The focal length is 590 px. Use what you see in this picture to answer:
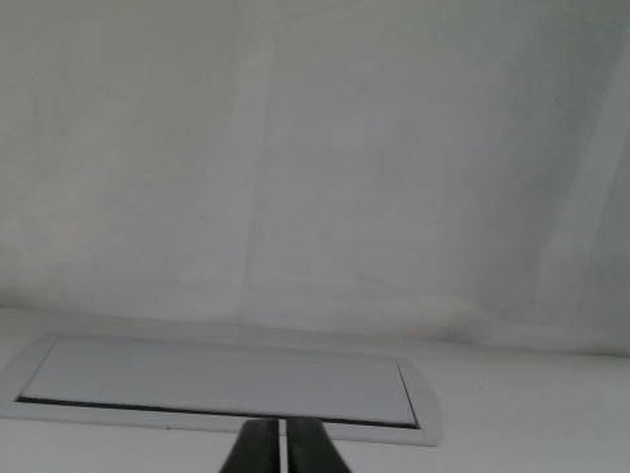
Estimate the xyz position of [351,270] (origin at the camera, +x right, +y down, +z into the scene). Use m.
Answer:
(0.034, 0.031, 0.556)

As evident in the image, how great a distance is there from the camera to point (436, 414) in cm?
46.6

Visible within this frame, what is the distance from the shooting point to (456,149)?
0.51 meters

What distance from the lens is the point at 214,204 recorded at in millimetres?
524

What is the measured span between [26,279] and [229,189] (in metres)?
0.21

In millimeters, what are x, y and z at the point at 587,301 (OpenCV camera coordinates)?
(264, 63, 582)

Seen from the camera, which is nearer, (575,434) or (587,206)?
(575,434)

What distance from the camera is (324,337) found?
1.854 feet

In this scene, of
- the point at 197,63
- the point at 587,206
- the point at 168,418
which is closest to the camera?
the point at 168,418

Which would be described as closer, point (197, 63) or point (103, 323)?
point (197, 63)

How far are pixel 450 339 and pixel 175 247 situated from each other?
282mm

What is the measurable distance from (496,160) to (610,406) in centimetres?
22.9

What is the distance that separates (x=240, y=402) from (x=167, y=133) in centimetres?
22.8

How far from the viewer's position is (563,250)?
1.836ft

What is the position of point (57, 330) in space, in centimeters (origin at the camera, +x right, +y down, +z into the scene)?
(-22.7, 8.3, 52.3)

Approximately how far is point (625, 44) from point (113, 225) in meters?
0.46

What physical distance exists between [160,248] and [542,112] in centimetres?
35.3

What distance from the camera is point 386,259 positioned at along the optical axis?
553 millimetres

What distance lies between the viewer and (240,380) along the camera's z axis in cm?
47.7

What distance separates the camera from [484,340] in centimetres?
59.2

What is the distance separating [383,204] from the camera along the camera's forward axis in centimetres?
53.0

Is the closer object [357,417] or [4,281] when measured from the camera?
[357,417]

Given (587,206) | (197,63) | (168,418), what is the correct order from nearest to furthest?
1. (168,418)
2. (197,63)
3. (587,206)
